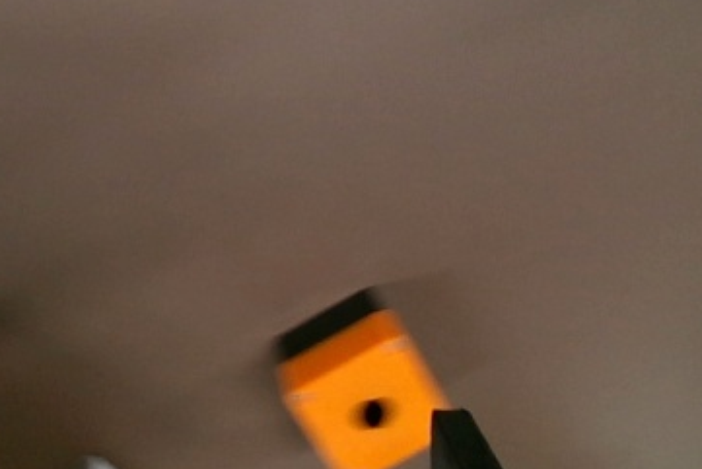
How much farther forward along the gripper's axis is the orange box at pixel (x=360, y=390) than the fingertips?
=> 257 millimeters from the fingertips.
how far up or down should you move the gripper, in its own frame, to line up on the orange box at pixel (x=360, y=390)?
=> It's 110 millimeters down in the gripper's frame.
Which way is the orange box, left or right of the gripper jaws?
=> Pretty sure it's right.
